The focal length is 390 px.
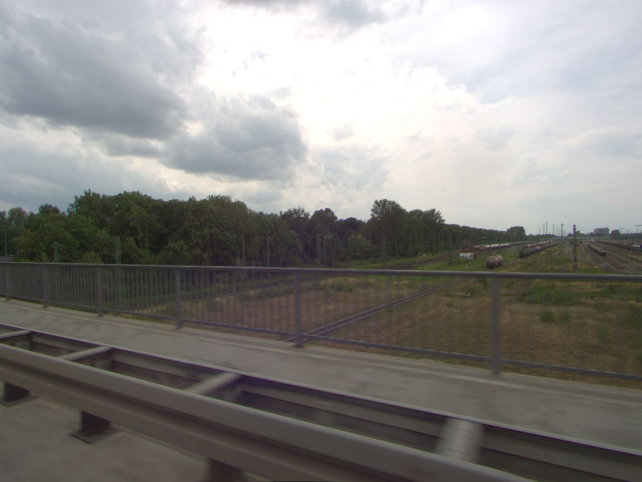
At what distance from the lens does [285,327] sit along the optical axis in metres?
45.9

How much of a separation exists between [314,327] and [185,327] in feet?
50.8

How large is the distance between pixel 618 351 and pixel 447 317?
19364 mm

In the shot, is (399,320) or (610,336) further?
(399,320)

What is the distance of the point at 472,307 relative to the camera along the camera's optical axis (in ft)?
196

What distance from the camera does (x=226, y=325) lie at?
47359 millimetres

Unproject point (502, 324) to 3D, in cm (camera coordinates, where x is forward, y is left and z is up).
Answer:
(4687, -2098, -932)

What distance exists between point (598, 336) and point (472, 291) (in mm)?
31107

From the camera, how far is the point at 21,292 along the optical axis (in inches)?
376

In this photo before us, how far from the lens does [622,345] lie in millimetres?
37646

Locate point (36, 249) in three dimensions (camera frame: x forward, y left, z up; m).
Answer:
(71.96, 54.25, -1.47)

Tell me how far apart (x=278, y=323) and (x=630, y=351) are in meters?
34.3

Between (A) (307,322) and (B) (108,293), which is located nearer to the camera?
(B) (108,293)

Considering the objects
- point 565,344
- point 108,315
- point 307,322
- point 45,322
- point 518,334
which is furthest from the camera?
point 307,322

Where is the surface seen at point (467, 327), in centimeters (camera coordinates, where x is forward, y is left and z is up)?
(4595, -1662, -948)

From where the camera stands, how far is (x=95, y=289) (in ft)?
25.0

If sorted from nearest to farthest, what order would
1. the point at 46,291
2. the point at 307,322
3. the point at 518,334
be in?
the point at 46,291, the point at 518,334, the point at 307,322

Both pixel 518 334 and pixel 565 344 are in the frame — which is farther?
pixel 518 334

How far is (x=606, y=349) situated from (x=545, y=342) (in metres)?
4.64

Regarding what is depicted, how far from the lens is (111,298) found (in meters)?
7.22

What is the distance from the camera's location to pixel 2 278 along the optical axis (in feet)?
33.7

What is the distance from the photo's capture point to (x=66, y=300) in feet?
27.1

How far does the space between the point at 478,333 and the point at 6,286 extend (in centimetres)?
4205
